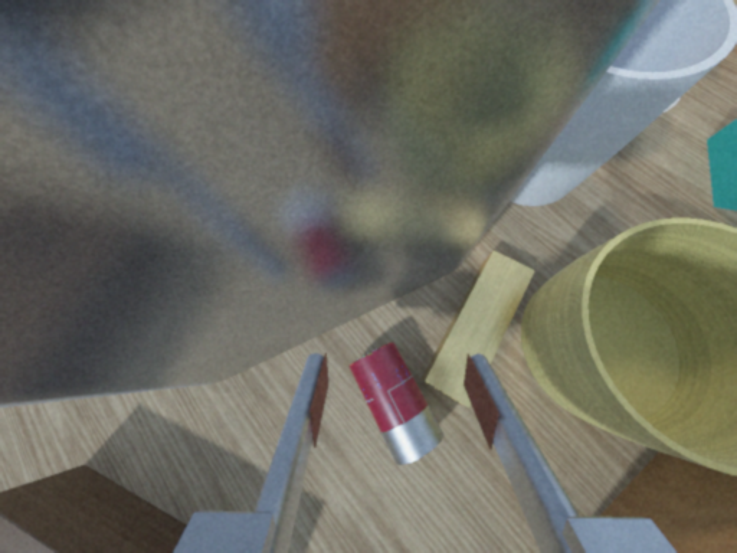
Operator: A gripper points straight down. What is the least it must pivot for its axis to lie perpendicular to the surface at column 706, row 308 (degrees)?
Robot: 85
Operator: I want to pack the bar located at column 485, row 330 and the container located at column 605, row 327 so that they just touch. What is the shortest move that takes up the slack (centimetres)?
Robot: 0.9
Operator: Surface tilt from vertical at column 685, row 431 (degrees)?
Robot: 5
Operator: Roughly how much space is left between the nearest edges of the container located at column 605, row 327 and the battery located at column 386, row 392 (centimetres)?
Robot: 6.9
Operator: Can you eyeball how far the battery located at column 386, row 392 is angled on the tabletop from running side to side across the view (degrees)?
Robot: 62
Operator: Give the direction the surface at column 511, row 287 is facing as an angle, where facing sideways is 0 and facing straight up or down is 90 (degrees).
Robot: 90
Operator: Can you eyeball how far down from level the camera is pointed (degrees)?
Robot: 73
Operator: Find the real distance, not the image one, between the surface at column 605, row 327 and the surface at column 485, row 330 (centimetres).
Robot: 8.9
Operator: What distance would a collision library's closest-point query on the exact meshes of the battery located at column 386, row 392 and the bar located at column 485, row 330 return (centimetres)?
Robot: 0.5
